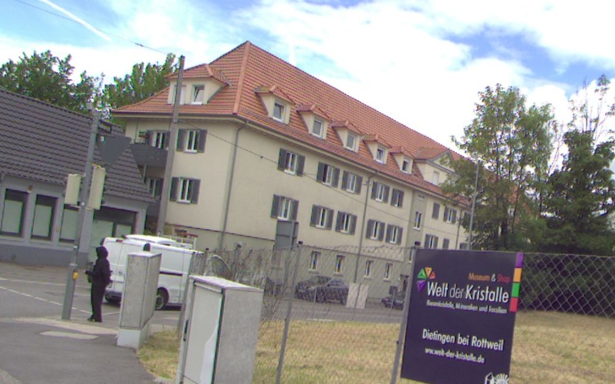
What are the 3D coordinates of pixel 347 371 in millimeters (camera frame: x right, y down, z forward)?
(502, 2195, 8108)

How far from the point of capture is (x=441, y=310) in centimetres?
471

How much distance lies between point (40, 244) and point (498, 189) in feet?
68.0

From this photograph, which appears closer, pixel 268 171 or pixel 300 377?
pixel 300 377

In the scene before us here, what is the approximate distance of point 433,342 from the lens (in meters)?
4.74

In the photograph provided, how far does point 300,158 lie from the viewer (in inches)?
1700

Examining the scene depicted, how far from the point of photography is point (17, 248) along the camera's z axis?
2996cm

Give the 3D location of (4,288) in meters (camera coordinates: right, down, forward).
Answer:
(-8.54, 2.76, 20.24)

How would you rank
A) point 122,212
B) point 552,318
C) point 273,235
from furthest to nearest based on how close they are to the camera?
point 273,235, point 122,212, point 552,318

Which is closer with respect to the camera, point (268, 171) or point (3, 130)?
point (3, 130)

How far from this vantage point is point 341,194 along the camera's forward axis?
46.8 m

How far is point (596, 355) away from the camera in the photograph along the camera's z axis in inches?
430

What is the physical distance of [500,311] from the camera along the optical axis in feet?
14.2

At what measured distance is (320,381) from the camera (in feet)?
23.6

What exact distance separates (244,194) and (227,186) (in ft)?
4.51

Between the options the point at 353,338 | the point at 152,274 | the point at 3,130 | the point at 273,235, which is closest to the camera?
the point at 152,274

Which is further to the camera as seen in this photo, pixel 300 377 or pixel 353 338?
pixel 353 338

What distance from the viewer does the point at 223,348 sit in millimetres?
5140

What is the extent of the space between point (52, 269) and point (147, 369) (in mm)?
24023

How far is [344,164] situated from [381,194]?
599cm

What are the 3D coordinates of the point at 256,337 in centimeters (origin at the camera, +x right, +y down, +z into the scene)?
(-41, 113, 527)

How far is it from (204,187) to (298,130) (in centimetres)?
766

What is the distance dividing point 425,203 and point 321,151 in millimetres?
15414
